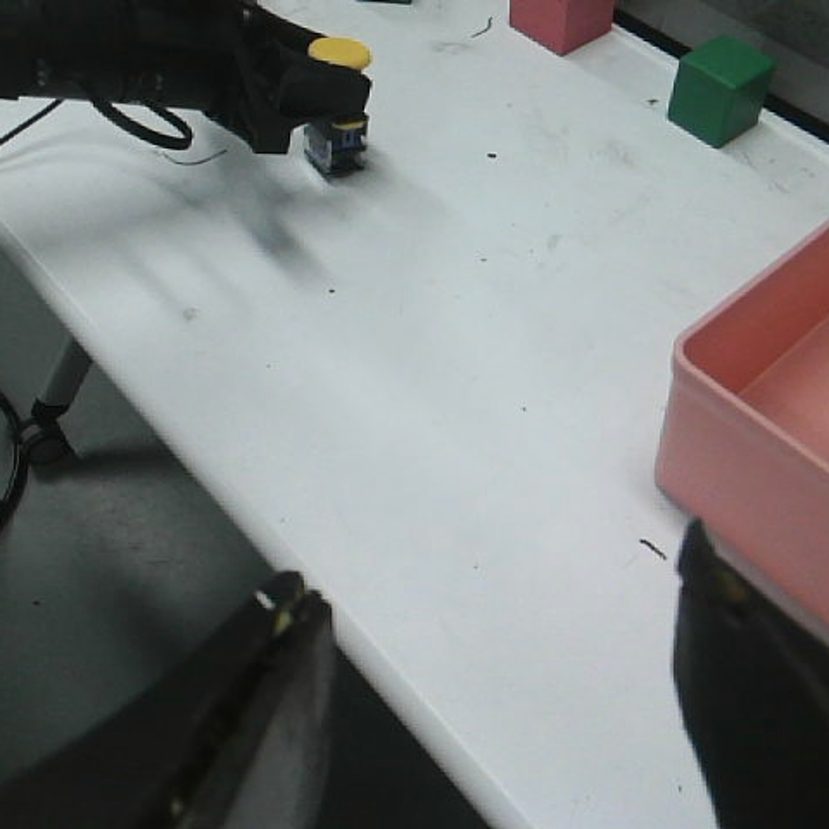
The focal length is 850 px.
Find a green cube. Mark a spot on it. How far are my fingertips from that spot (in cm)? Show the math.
Where the fingertips would meet: pixel (503, 627), depth ≈ 11.7 cm
Green cube: pixel (722, 78), depth ≈ 56.9 cm
Forward = object depth - fingertip depth = 56.9 - 11.7 = 45.2 cm
Right of the fingertips ≈ 15.7 cm
Down from the fingertips ≈ -24.2 cm
Straight-line distance = √(forward² + right² + down²) = √(45.2² + 15.7² + (-24.2)²) = 53.6 cm
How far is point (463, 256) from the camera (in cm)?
52.9
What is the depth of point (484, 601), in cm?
39.4
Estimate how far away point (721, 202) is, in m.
0.57
